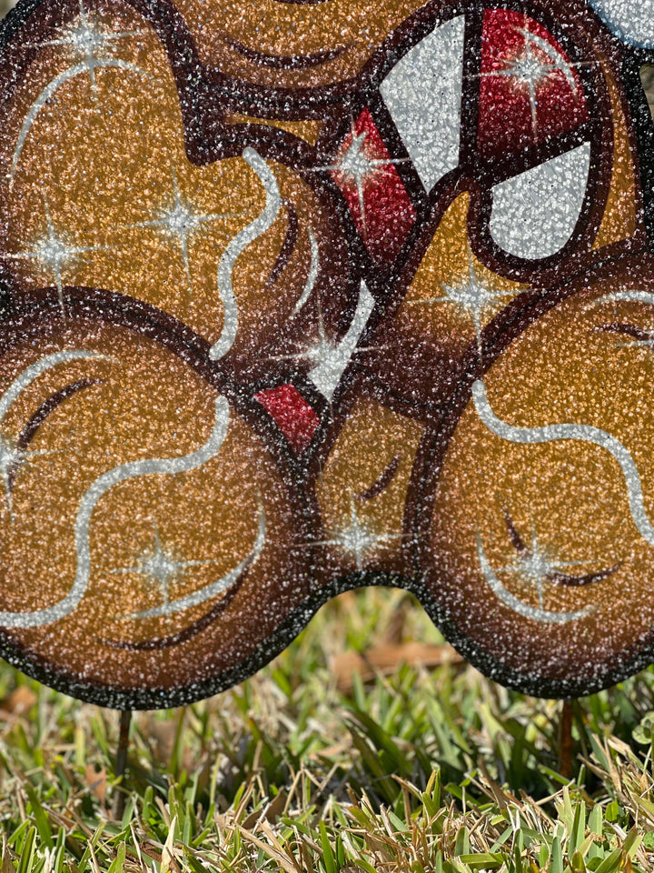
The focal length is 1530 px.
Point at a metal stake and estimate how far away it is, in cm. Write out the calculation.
Location: (122, 763)
Edge pixels: (118, 819), (125, 709)
Span in the image = sqrt((125 - 118)^2 + (819 - 709)^2) = 110 px
Actual span ≈ 5.5 cm
Distance = focal length * actual span / span in the image = 1530 * 5.5 / 110 = 76.5 cm
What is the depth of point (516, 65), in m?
0.704
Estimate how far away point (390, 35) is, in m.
0.703
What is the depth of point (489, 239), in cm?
71.4
